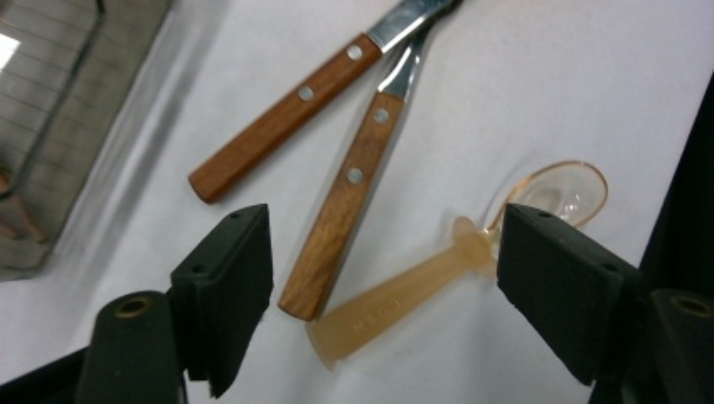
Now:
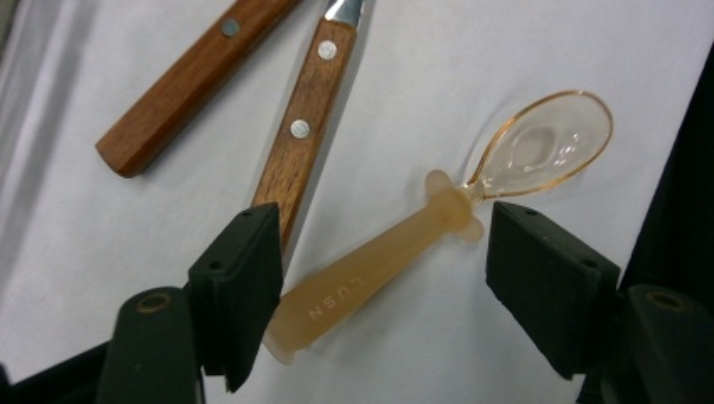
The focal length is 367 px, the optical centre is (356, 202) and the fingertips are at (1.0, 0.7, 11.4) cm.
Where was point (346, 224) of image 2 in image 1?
[385, 256]
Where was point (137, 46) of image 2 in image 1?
[227, 100]
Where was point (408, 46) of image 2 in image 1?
[443, 116]
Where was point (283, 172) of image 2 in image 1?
[339, 209]
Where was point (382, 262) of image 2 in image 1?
[414, 290]
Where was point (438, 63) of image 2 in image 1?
[467, 130]
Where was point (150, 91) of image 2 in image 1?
[238, 137]
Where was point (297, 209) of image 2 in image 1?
[346, 241]
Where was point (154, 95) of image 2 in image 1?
[240, 140]
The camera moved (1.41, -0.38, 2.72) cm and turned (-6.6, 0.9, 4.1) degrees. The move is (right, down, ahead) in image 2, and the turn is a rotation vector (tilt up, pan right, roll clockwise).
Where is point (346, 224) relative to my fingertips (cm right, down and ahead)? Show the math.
Match in image 1: (385, 256)
Lens distortion: small
Without the rotation = (385, 256) rotated by (6.6, -0.9, -4.1) degrees = (381, 211)
Shift in x = 381 − 346 = 35 px
Pixels from centre = 381 − 356 = 25 px
Depth = (focal length × move right − pixels from centre × move ahead) ÷ shift = (367 × 1.41 − 25 × 2.72) ÷ 35 = (517.47 − 68) ÷ 35 = 449.47 ÷ 35 = 12.8 cm
Right of the camera = (x − centre x) × depth ÷ focal length = (346 − 356) × 12.8 ÷ 367 = -0.3 cm
Down from the camera = (y − centre y) × depth ÷ focal length = (224 − 202) × 12.8 ÷ 367 = 0.8 cm
Offset = (right, down, depth) − fingertips = (-0.3, 0.8, 12.8) − (1.0, 0.7, 11.4) = (-1.3, 0.1, 1.4) cm
Would closing now pinch that exact spot? maybe
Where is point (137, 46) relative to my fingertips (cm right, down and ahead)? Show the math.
Match in image 1: (227, 100)
Lens distortion: small
Without the rotation = (227, 100) rotated by (6.6, -0.9, -4.1) degrees = (206, 62)
Shift in x = 206 − 137 = 69 px
Pixels from centre = 206 − 356 = -150 px
Depth = (focal length × move right − pixels from centre × move ahead) ÷ shift = (367 × 1.41 − (-150) × 2.72) ÷ 69 = (517.47 − (-408)) ÷ 69 = 925.47 ÷ 69 = 13.4 cm
Right of the camera = (x − centre x) × depth ÷ focal length = (137 − 356) × 13.4 ÷ 367 = -8.0 cm
Down from the camera = (y − centre y) × depth ÷ focal length = (46 − 202) × 13.4 ÷ 367 = -5.7 cm
Offset = (right, down, depth) − fingertips = (-8.0, -5.7, 13.4) − (1.0, 0.7, 11.4) = (-9.0, -6.4, 2.0) cm
Would closing now pinch that exact spot? no
